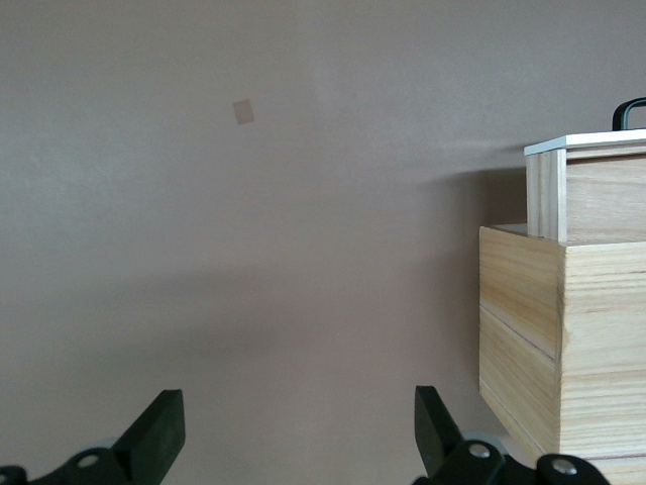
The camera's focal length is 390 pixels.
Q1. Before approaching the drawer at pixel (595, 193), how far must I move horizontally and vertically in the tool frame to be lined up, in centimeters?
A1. Right 30 centimeters and up 10 centimeters.

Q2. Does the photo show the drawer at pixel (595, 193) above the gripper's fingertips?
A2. Yes.

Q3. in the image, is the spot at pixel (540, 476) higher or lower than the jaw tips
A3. Lower.

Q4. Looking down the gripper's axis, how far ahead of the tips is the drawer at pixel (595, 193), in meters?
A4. Roughly 0.27 meters.

